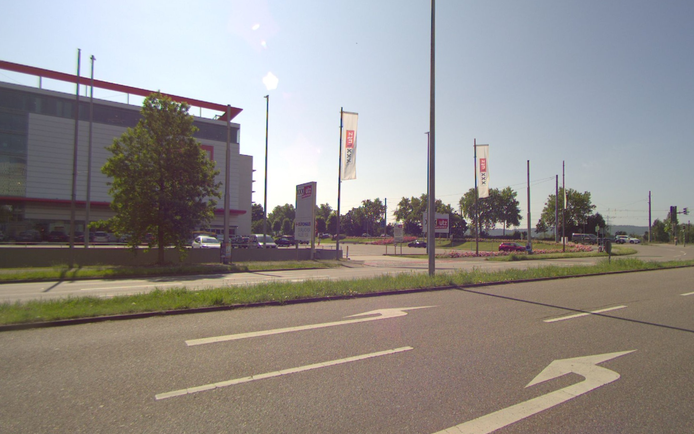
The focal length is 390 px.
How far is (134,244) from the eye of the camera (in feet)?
80.7

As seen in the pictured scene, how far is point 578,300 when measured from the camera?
27.8 ft

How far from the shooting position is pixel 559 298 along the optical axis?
875 cm

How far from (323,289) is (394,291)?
1.77 metres

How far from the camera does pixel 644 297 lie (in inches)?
357

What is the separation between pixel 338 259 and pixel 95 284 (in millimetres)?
17230

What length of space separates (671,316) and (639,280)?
6271mm

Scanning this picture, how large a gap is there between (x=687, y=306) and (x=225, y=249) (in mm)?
22479

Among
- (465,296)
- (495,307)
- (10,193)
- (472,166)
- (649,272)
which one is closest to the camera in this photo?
(495,307)

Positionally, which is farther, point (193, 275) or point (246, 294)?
point (193, 275)

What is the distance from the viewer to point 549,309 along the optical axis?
292 inches

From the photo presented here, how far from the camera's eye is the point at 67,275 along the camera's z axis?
1703cm

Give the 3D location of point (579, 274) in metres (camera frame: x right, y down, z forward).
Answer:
(8.21, 1.94, 13.66)

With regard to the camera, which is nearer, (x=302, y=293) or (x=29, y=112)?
(x=302, y=293)

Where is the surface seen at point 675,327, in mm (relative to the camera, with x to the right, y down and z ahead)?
(5264, 1695, 6138)

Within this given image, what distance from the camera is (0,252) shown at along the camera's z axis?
24.9 metres

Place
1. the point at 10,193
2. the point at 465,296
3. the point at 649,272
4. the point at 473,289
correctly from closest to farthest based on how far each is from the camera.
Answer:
1. the point at 465,296
2. the point at 473,289
3. the point at 649,272
4. the point at 10,193

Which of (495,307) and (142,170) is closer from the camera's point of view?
(495,307)

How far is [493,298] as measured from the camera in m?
8.65

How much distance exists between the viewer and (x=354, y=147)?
30.5 m

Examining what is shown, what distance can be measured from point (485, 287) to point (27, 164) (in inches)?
3207

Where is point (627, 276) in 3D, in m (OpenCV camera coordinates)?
(9.62, 1.96, 13.22)

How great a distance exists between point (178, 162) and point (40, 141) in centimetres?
6372
